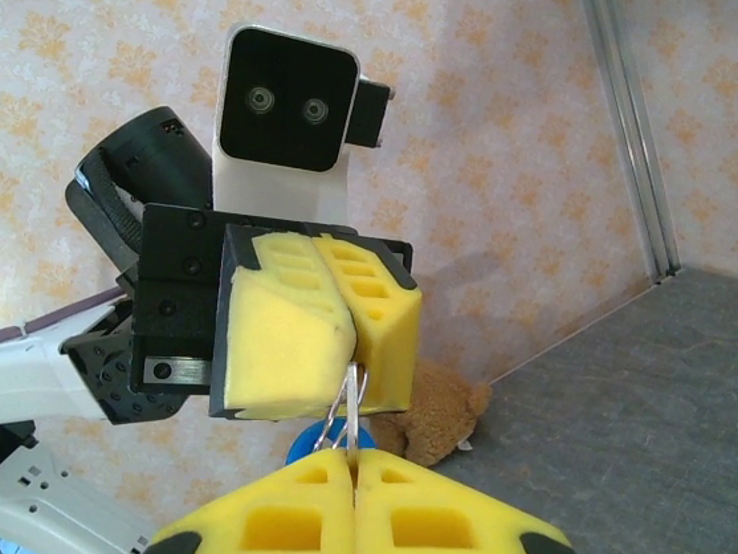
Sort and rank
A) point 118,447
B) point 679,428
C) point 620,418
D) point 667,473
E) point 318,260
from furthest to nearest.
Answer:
point 118,447
point 620,418
point 679,428
point 667,473
point 318,260

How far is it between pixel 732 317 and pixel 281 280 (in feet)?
2.453

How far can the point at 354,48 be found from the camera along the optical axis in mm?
670

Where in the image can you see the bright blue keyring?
(313,440)

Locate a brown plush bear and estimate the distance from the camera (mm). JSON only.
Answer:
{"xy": [440, 411], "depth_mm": 650}

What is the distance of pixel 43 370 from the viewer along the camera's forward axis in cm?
30.9

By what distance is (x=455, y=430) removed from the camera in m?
0.651

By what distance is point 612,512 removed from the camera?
508 millimetres

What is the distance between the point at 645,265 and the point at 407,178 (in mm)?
461

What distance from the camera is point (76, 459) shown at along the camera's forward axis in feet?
2.278

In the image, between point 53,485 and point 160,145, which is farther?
point 53,485

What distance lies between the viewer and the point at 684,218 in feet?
2.663

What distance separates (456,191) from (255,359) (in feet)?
2.205

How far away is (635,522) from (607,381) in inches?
8.50

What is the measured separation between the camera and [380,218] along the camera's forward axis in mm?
736

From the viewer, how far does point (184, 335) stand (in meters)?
0.173

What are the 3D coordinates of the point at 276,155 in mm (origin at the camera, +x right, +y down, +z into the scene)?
(-32, -42, 179)

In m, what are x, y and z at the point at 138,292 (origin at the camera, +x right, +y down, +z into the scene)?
(-0.075, 0.005, 0.167)

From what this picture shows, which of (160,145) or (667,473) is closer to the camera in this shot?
(160,145)
